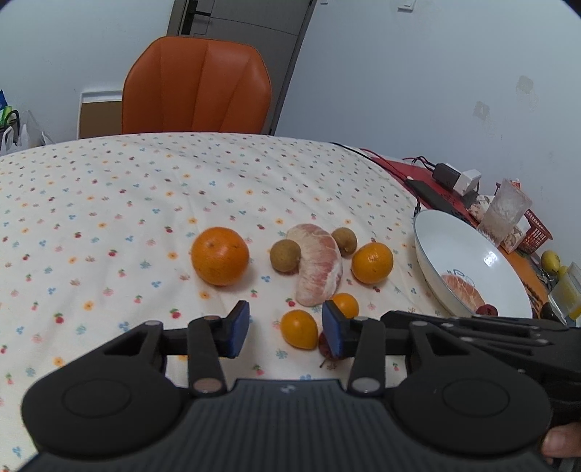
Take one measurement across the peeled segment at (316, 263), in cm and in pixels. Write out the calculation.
Physical size ≈ 3.8 cm
Endpoints: (298, 266), (342, 260)
Size in pixels = √((342 - 298)² + (266 - 260)²) = 44 px
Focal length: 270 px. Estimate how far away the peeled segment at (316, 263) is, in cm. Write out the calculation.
Distance from the camera = focal length · physical size / size in pixels = 270 · 3.8 / 44 = 23.3 cm
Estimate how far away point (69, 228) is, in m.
0.186
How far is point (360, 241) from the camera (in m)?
0.290
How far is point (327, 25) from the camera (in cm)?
123.9
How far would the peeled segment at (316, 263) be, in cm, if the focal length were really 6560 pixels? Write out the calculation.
Distance from the camera = focal length · physical size / size in pixels = 6560 · 3.8 / 44 = 566.5 cm
